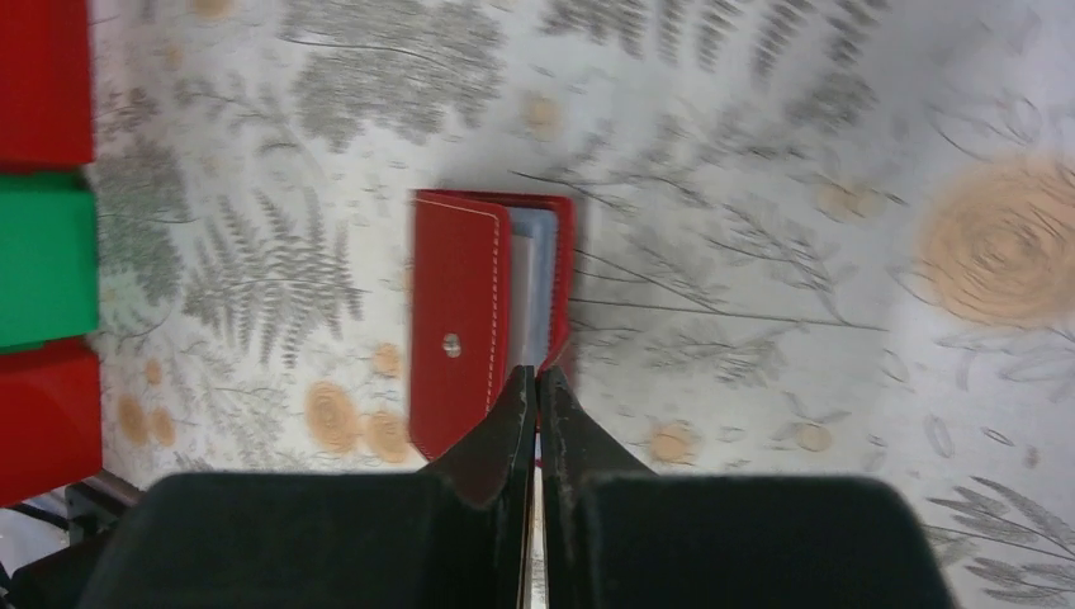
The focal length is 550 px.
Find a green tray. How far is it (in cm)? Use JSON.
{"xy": [46, 206], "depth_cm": 34.9}
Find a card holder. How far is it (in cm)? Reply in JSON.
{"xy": [460, 307], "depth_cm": 18.7}
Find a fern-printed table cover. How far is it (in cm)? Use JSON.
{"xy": [804, 151], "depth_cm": 16.8}
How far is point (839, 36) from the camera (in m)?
0.159
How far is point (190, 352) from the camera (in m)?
0.346
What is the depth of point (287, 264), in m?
0.289
